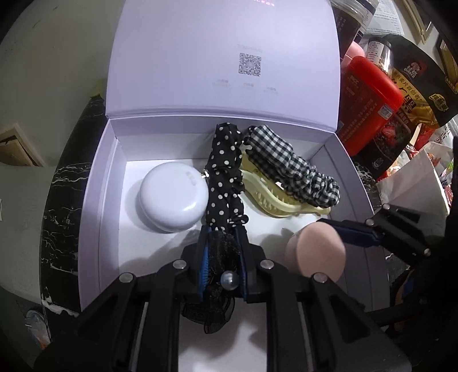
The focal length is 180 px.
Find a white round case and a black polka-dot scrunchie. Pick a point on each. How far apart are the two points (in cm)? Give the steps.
White round case: pixel (175, 197), depth ≈ 11.1 cm
Black polka-dot scrunchie: pixel (225, 172), depth ≈ 12.5 cm
Difference in the image plane ≈ 3.7 cm
Depth difference = 12.5 − 11.1 = 1.4 cm
Distance = √(difference in the image plane² + depth difference²) = √(3.7² + 1.4²) = 4.0 cm
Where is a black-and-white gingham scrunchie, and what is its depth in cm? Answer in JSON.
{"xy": [289, 163], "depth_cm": 12.7}
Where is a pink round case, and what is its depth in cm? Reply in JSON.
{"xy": [315, 255], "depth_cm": 10.0}
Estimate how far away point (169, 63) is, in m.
0.10
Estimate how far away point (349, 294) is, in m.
0.12
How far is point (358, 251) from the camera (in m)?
0.13
